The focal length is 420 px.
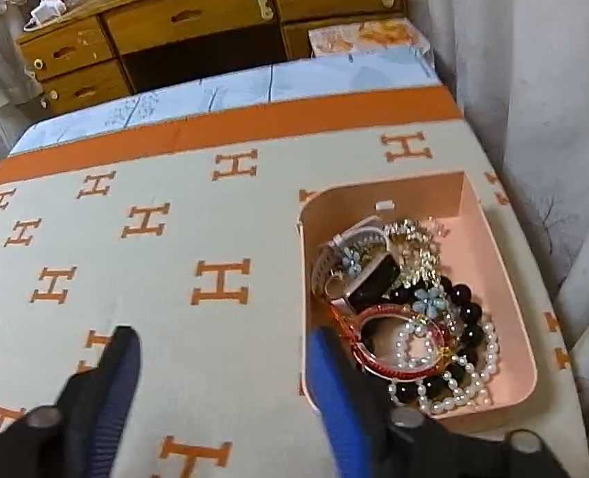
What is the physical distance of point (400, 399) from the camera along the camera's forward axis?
0.224 meters

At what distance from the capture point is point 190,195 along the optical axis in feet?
1.341

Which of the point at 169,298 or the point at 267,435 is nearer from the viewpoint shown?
the point at 267,435

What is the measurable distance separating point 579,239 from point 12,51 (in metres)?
1.616

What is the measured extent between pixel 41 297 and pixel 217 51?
38.99 inches

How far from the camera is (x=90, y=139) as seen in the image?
1.763ft

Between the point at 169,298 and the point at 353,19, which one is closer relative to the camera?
the point at 169,298

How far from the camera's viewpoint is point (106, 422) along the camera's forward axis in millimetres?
77

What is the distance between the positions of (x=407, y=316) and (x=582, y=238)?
31.8cm

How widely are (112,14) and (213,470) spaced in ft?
3.934

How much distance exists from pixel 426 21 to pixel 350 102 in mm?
649

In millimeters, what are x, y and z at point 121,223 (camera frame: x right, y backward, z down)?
(-173, -398, -16)

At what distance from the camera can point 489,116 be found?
0.625m

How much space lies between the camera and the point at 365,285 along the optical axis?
10.27 inches

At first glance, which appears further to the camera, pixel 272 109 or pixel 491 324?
pixel 272 109

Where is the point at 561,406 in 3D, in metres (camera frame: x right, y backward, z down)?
(0.175, -0.214, 0.105)

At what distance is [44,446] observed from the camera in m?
0.061

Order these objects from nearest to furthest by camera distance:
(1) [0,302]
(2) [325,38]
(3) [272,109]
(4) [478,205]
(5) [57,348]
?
(4) [478,205] → (5) [57,348] → (1) [0,302] → (3) [272,109] → (2) [325,38]

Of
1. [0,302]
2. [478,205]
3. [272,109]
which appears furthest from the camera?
[272,109]

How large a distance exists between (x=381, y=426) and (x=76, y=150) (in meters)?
0.571

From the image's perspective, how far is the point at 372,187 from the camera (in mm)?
308

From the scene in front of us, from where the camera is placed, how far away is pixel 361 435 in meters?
0.081

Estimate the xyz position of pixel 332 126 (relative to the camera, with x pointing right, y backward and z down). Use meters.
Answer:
(0.044, -0.446, -0.121)
